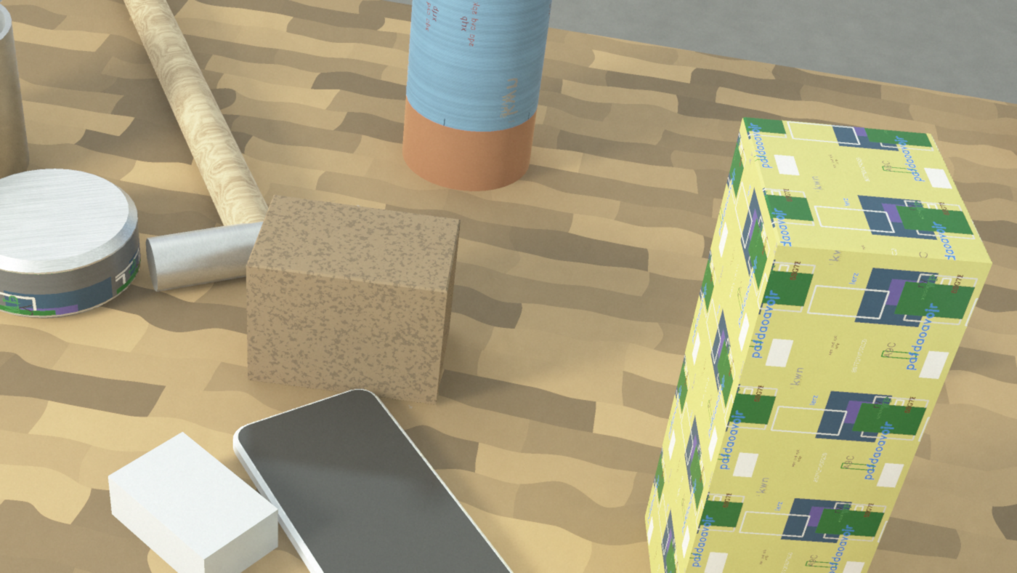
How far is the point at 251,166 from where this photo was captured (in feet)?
2.549

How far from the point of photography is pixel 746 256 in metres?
0.450

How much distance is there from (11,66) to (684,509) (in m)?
0.427

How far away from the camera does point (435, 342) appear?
61.3 cm

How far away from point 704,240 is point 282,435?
28.3 cm

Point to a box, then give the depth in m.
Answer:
(351, 298), 0.602 m

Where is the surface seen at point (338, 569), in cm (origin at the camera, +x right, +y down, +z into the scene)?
(-6.8, 11.3, 54.5)

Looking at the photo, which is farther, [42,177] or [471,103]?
[471,103]

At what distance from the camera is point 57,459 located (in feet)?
1.922

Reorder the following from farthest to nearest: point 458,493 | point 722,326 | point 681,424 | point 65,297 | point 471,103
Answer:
point 471,103, point 65,297, point 458,493, point 681,424, point 722,326

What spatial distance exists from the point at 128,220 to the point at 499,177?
0.706 ft

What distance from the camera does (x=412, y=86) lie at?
2.500 feet

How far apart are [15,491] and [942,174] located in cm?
38.9

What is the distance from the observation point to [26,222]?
2.153 feet

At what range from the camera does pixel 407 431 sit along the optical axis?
24.47 inches

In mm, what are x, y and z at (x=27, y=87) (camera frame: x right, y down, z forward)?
(-288, -119, 817)

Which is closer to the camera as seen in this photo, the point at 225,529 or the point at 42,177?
the point at 225,529

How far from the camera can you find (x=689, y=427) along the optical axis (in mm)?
517
